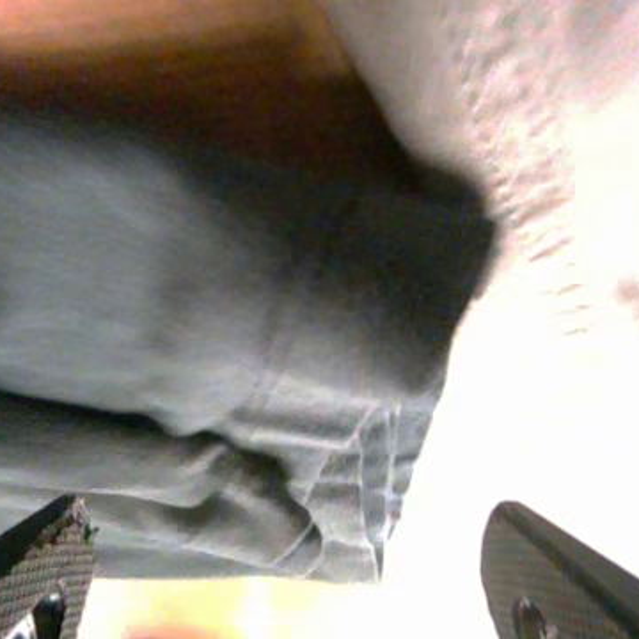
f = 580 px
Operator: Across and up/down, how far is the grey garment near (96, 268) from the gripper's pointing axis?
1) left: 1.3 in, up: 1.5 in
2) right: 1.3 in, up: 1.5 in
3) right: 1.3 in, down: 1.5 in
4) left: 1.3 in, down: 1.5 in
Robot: 1)
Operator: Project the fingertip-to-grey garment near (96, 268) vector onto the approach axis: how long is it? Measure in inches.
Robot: 0.8 in
